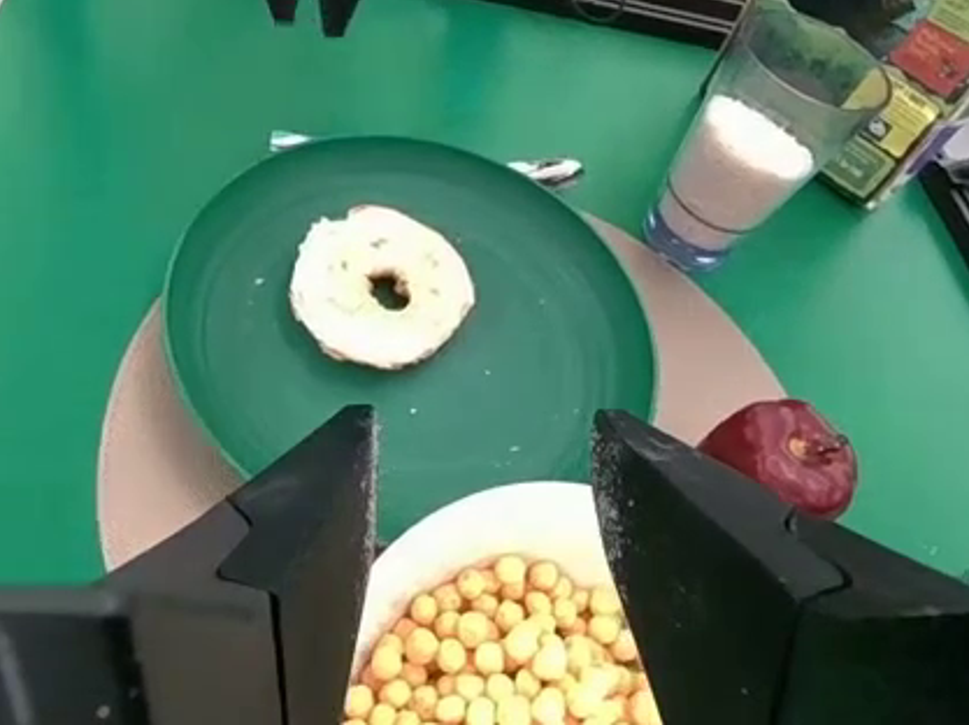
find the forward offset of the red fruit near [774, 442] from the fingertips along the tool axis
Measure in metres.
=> Approximately 0.196 m.
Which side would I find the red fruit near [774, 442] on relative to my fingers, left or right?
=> Easy: right.
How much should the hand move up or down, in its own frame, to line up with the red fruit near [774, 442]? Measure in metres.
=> Move the gripper 0.116 m down.
